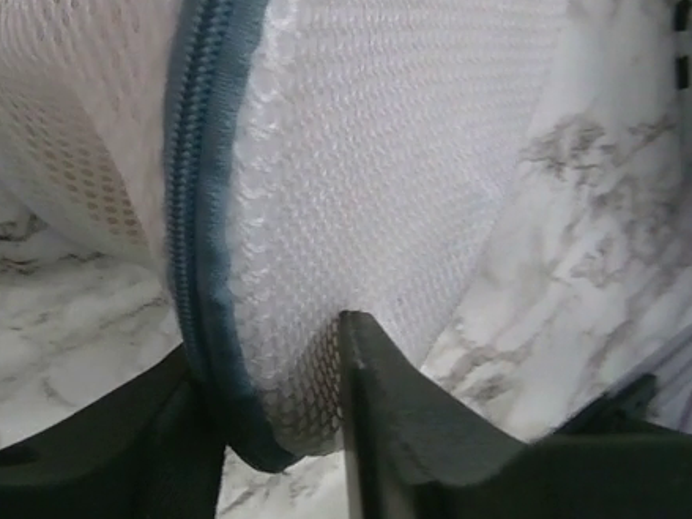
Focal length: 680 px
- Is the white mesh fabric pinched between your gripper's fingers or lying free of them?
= It is pinched between the gripper's fingers.
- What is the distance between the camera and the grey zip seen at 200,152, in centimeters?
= 8.9
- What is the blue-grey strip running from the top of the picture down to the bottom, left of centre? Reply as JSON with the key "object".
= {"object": "zip"}
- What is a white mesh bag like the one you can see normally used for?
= It is normally used to protect delicate clothes in the washing machine.
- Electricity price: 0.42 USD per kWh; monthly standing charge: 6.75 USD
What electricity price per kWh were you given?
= 0.42 USD per kWh
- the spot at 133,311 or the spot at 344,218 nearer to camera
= spot at 344,218
